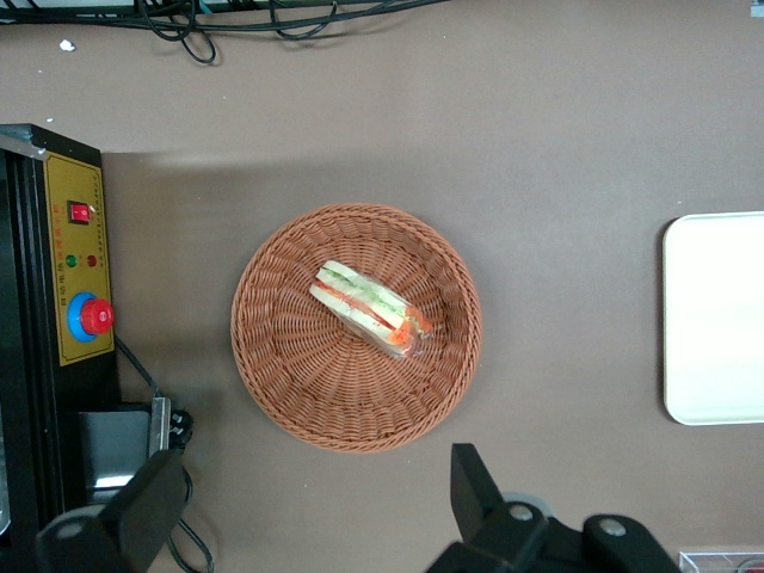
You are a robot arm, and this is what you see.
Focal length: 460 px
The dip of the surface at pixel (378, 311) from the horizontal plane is 39°.
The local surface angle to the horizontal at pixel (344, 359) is 2°.
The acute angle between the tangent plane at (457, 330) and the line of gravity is 30°.
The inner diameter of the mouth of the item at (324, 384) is 274 millimeters.
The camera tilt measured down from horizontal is 87°.
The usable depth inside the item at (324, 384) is 44 millimeters.
